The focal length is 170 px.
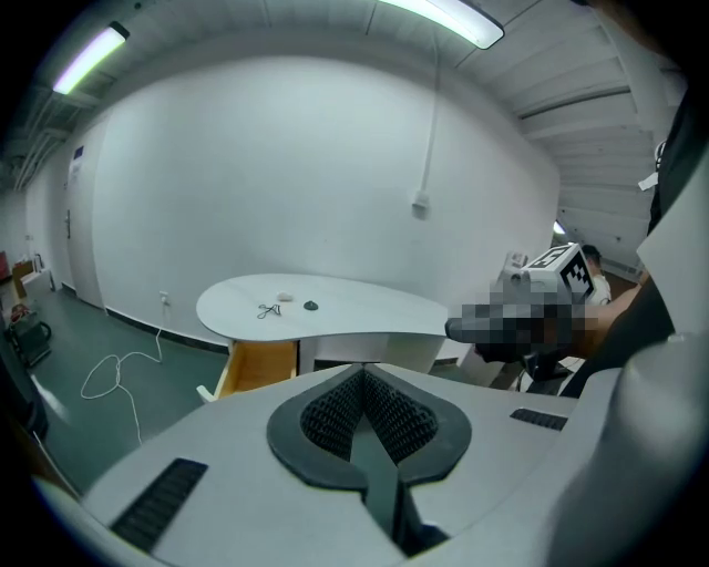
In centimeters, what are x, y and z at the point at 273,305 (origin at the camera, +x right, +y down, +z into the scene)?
(-31.4, 8.5, 57.9)

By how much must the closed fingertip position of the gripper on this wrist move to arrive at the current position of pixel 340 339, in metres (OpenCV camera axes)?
(-0.135, 0.367, 1.075)

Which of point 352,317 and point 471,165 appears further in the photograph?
point 471,165

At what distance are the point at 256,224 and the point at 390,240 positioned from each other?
2.662ft

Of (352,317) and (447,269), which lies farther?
(447,269)

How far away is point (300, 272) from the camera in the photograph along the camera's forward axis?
3.245 feet

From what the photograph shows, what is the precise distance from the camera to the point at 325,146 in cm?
78.3

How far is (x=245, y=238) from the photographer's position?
869 mm

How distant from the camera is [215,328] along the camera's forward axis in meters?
0.378

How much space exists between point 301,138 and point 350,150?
286 mm

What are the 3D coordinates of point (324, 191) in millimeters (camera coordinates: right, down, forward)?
(-191, -516, 866)

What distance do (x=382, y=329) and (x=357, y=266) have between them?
537 millimetres

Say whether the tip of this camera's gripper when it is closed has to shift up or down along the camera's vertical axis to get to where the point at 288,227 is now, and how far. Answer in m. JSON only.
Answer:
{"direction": "up", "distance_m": 0.369}

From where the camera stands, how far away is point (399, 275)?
1.097m

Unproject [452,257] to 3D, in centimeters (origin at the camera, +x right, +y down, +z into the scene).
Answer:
(69.1, -18.2, 112.3)

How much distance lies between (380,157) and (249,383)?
125.9 cm

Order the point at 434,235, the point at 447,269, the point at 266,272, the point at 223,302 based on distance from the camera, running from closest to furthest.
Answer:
the point at 223,302
the point at 266,272
the point at 434,235
the point at 447,269

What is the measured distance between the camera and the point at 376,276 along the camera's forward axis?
1.073 metres

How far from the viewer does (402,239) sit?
1.025 metres

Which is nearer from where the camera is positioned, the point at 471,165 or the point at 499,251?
the point at 471,165

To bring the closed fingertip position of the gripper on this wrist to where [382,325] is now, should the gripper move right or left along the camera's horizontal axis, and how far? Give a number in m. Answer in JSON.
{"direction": "right", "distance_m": 0.084}

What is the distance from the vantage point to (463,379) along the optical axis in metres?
1.382

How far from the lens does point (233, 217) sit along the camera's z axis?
2.687ft

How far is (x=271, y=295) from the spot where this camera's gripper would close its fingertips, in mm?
648

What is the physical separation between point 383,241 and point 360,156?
0.527 m

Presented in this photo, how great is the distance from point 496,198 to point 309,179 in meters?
1.405

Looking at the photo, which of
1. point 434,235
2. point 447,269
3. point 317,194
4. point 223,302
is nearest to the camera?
point 223,302
